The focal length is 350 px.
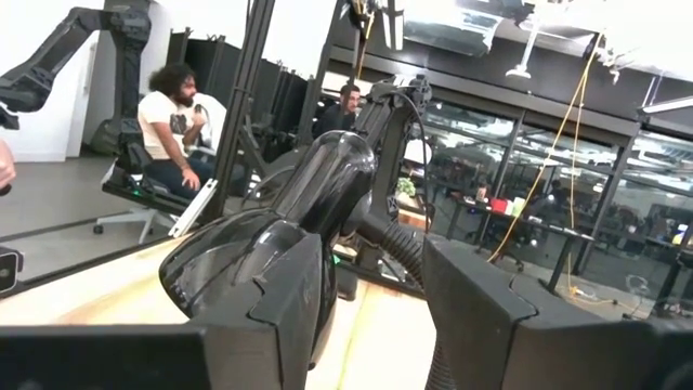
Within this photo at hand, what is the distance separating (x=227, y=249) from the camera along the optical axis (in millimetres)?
232

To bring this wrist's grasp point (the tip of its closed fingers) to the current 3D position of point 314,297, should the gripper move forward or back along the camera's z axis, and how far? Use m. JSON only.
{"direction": "back", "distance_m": 0.020}

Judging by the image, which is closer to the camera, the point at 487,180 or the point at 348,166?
the point at 348,166

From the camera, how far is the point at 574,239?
4.227m

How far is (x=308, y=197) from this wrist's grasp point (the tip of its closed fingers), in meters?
0.138

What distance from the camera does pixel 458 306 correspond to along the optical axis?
0.080 meters

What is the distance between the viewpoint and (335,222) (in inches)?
9.58

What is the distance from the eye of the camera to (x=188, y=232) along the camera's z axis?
71.6 centimetres

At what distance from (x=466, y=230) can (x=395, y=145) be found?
422.5cm

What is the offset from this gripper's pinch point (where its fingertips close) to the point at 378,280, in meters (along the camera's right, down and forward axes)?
(0.059, 0.164, 0.623)

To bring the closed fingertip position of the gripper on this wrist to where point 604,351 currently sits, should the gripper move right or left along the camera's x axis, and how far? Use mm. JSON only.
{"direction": "right", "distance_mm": 20}

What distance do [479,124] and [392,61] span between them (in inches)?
53.89

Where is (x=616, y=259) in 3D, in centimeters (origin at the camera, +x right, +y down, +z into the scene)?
(321.7, 79.8, 413.1)

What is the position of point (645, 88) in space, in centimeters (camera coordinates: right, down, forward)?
(338.6, -116.6, 392.6)

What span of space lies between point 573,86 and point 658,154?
47.67 inches

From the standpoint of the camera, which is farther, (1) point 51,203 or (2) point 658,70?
(2) point 658,70

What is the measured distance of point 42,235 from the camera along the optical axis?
230.2 centimetres

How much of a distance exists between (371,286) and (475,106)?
419.4 cm

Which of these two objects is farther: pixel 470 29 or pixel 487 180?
pixel 487 180

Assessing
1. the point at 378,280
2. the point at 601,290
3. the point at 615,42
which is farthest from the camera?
the point at 601,290

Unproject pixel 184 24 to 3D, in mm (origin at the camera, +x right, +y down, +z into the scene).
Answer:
(-1547, -1616, 3374)

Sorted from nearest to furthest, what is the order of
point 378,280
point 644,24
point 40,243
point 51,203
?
point 378,280
point 40,243
point 51,203
point 644,24

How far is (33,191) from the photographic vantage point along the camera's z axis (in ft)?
9.612

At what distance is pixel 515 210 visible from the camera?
4.286 metres

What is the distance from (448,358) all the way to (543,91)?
488.4 centimetres

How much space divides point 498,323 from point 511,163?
4.756 metres

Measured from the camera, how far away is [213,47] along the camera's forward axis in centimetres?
317.9
